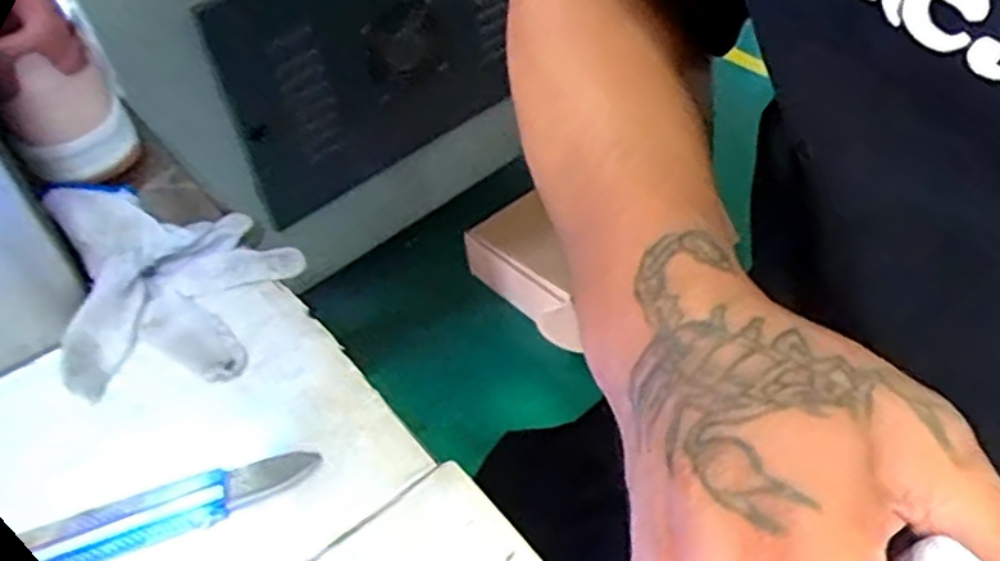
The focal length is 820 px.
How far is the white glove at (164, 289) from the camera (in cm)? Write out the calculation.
Opposite edges: (82, 260), (306, 260)
Physical size: about 12.4 cm
Size in the image = 306 - 82 = 224 px
Distance = focal length * physical size / size in the image = 820 * 12.4 / 224 = 45.4 cm
